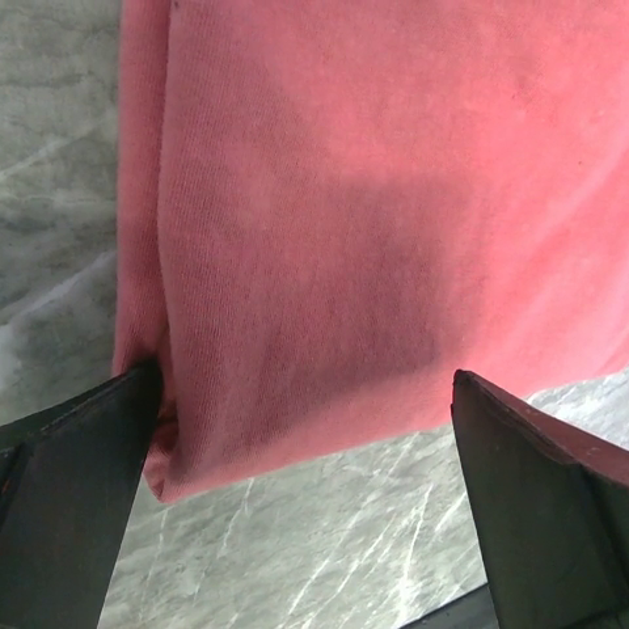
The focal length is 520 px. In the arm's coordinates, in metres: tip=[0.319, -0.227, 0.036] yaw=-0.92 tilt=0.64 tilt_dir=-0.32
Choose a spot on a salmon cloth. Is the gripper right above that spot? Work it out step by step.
Salmon cloth: at (381, 195)
Where the gripper would land: (288, 363)
Error right in the image: about 0.036 m
Error up in the image: about 0.044 m
Image right, in the arm's axes = (cos(yaw), sin(yaw)) = (cos(-0.92), sin(-0.92)) = (0.606, -0.796)
Image up, in the arm's axes = (-sin(yaw), cos(yaw)) = (0.796, 0.606)
Move = error right * image right + error up * image up = 0.036 * (0.606, -0.796) + 0.044 * (0.796, 0.606) = (0.057, -0.002) m
New position = tip + move = (0.319, -0.227) + (0.057, -0.002) = (0.376, -0.229) m
Distance to move = sqrt(0.057^2 + (-0.002)^2) = 0.057 m
Lined up (within 0.02 m)? 0.057 >= 0.02, so no
